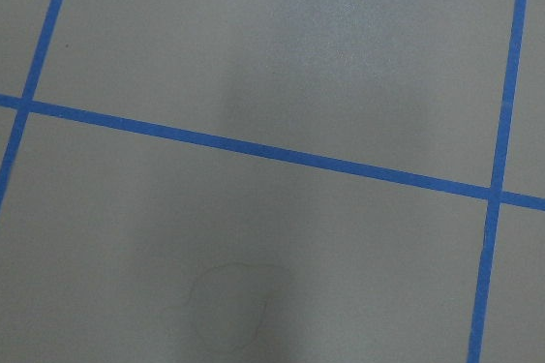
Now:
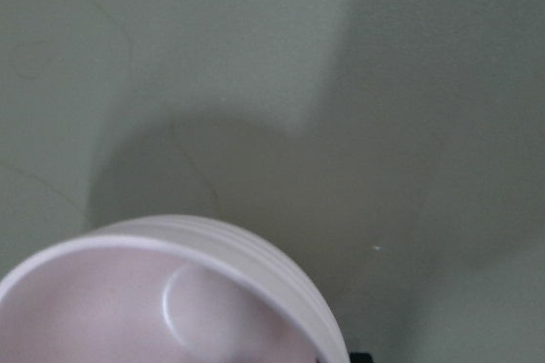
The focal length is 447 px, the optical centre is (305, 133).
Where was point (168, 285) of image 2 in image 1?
out of view
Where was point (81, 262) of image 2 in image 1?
out of view
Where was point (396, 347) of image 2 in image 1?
out of view
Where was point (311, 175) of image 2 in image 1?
out of view
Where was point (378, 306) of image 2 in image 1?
out of view
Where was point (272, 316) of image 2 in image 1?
out of view
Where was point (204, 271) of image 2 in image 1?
out of view
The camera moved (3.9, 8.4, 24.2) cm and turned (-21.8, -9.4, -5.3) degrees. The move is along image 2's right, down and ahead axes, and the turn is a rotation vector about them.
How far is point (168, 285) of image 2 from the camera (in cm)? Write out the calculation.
Same point in image 1: out of view, so can't triangulate
Depth ≈ 17.3 cm
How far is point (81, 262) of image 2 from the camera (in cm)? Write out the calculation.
Same point in image 1: out of view, so can't triangulate
Depth ≈ 15.1 cm
